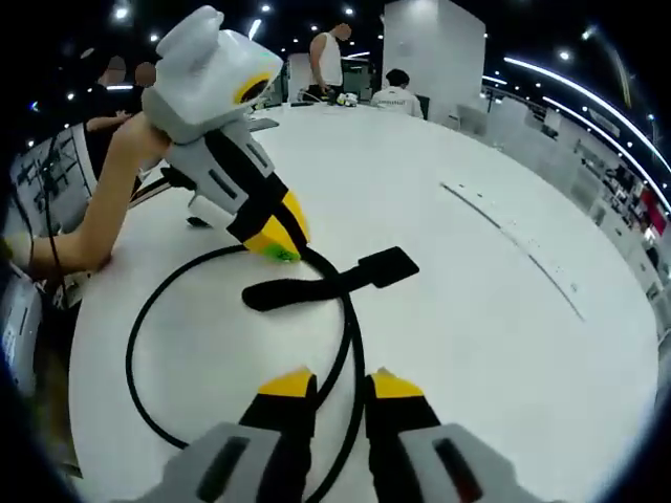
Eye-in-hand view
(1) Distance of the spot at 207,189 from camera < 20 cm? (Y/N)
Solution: Y.
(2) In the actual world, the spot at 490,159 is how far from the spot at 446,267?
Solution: ~52.7 cm.
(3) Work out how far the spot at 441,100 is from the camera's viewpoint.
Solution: ~180.3 cm.
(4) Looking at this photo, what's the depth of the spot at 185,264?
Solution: ~18.0 cm.
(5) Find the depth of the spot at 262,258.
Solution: ~18.9 cm.
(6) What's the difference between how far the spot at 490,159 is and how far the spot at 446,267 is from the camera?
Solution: ~27.9 cm.
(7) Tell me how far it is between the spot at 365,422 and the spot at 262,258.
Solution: ~15.3 cm.
